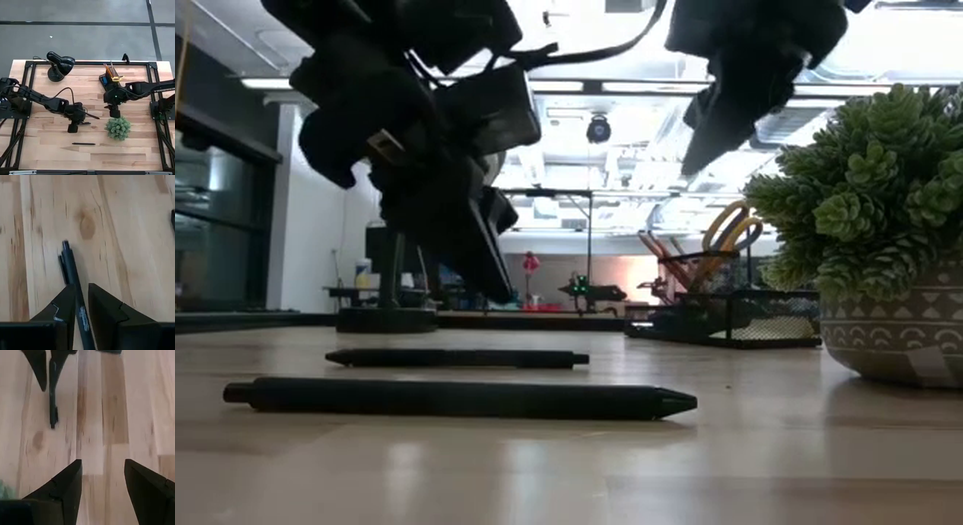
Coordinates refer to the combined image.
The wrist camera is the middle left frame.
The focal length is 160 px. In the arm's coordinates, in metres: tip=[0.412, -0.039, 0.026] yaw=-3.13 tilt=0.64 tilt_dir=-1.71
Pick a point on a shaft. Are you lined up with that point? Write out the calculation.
Shaft: pixel (79, 306)
Spot straight below the gripper: (77, 295)
Gap right in the picture ≈ 0.001 m
Gap up in the picture ≈ -0.009 m
Picture right, in the arm's axes = (cos(yaw), sin(yaw)) = (cos(-3.13), sin(-3.13)) = (-1.000, -0.012)
Picture up, in the arm's axes = (-sin(yaw), cos(yaw)) = (0.012, -1.000)
Move = gap right × picture right + gap up × picture up = 0.001 × (-1.000, -0.012) + (-0.009) × (0.012, -1.000) = (-0.001, 0.009) m
Goal = tip + move = (0.412, -0.039) + (-0.001, 0.009) = (0.411, -0.030) m
Distance to move = √((-0.001)² + 0.009²) = 0.009 m
Lined up (within 0.02 m)? 0.009 < 0.02, so yes
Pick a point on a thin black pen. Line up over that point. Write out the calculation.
Thin black pen: pixel (71, 267)
Spot straight below the gripper: (77, 295)
Gap right in the picture ≈ -0.006 m
Gap up in the picture ≈ 0.025 m
Picture right, in the arm's axes = (cos(yaw), sin(yaw)) = (cos(-3.13), sin(-3.13)) = (-1.000, -0.012)
Picture up, in the arm's axes = (-sin(yaw), cos(yaw)) = (0.012, -1.000)
Move = gap right × picture right + gap up × picture up = -0.006 × (-1.000, -0.012) + 0.025 × (0.012, -1.000) = (0.006, -0.025) m
Goal = tip + move = (0.412, -0.039) + (0.006, -0.025) = (0.418, -0.064) m
Distance to move = √(0.006² + (-0.025)²) = 0.026 m
Lined up before the move (within 0.02 m)? 0.026 ≥ 0.02, so no
